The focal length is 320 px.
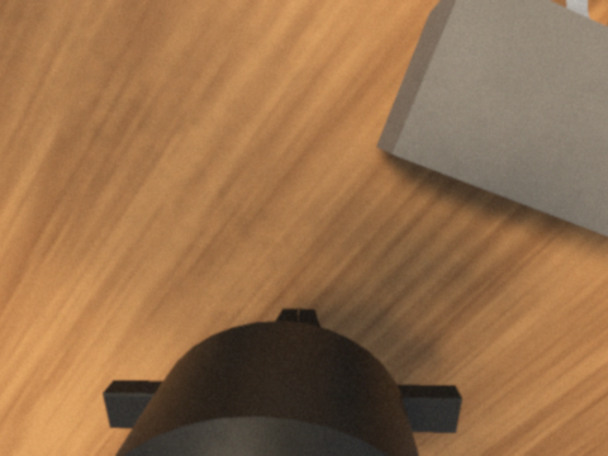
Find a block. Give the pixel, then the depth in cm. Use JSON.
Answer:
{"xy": [566, 119], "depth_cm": 8.4}

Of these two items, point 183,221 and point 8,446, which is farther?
point 8,446

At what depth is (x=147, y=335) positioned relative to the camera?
6.33 inches

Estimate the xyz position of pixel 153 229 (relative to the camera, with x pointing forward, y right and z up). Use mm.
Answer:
(144, -63, -1)

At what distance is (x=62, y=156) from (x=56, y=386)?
0.392ft

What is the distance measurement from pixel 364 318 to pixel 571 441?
0.444 ft

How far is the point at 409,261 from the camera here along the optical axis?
13.8 cm

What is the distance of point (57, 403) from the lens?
0.585ft

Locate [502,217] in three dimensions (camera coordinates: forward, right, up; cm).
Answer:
(12.9, 8.3, 0.4)

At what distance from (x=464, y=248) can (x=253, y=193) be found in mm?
93

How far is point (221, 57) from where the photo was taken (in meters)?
0.121

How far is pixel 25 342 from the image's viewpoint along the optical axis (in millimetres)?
168

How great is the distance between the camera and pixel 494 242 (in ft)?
0.434

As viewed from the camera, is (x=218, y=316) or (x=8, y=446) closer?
(x=218, y=316)

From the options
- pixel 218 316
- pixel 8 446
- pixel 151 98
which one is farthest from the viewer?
pixel 8 446

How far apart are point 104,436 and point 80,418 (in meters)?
0.016

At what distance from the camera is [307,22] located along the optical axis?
4.51 inches

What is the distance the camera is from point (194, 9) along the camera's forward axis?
11.7 centimetres
